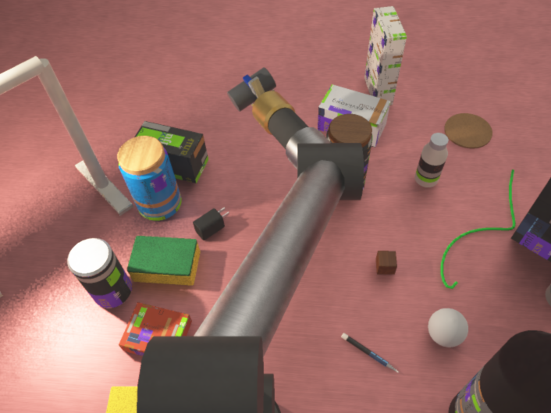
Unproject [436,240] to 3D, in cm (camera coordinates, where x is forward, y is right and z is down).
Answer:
(90.3, 28.5, 5.9)

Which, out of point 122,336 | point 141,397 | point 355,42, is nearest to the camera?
point 141,397

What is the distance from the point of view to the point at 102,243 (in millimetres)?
779

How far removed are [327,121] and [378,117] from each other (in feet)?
0.342

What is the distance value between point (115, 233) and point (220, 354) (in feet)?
1.987

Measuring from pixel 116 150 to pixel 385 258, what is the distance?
58.2cm

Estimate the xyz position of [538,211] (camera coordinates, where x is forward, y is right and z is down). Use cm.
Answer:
(81.6, 42.0, 0.9)

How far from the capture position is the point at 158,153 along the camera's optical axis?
0.845 metres

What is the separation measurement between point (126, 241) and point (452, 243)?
0.579m

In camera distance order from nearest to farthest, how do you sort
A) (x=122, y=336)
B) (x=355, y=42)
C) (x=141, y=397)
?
(x=141, y=397), (x=122, y=336), (x=355, y=42)

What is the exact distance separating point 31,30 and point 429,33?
38.51 inches

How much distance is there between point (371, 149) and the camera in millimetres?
1029

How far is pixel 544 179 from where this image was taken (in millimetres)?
971

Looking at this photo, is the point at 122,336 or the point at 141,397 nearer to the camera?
the point at 141,397

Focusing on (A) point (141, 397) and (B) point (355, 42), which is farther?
(B) point (355, 42)

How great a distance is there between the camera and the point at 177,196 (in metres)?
0.935

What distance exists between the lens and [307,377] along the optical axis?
773mm

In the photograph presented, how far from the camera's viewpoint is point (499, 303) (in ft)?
2.723

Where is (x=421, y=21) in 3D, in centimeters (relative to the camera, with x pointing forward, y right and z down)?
(125.9, 35.7, -45.2)

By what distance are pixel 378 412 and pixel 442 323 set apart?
0.525 ft

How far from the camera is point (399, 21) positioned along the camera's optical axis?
3.215 feet

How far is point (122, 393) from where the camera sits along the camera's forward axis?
744mm
